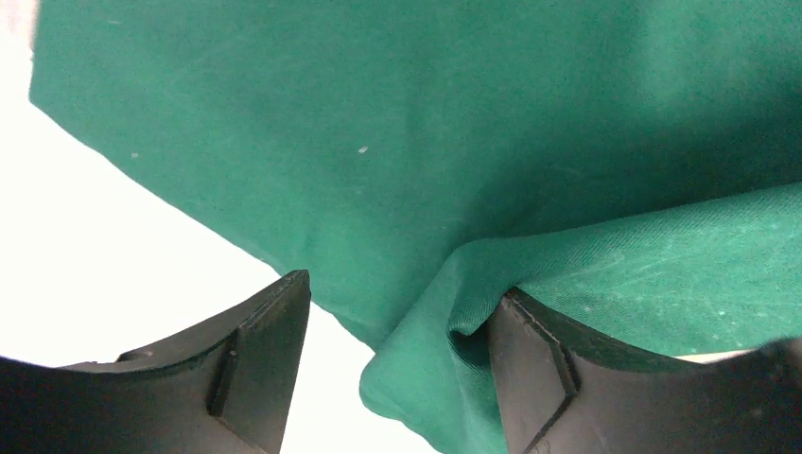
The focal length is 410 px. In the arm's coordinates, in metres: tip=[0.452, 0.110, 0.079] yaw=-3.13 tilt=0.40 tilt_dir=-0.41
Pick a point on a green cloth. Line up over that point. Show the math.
Green cloth: at (441, 150)
Where the gripper would land: (441, 189)
Offset right in the image ~ -0.002 m
Offset up in the image ~ 0.021 m
Image right, in the arm's axes = (cos(yaw), sin(yaw)) = (cos(-3.13), sin(-3.13)) = (-1.000, -0.012)
Image up, in the arm's axes = (-sin(yaw), cos(yaw)) = (0.012, -1.000)
Move = offset right * image right + offset up * image up = -0.002 * (-1.000, -0.012) + 0.021 * (0.012, -1.000) = (0.002, -0.021) m
Goal = tip + move = (0.452, 0.110) + (0.002, -0.021) = (0.454, 0.089) m
Length of the move = sqrt(0.002**2 + (-0.021)**2) = 0.021 m
Lined up before moving (within 0.02 m)? 0.021 >= 0.02, so no
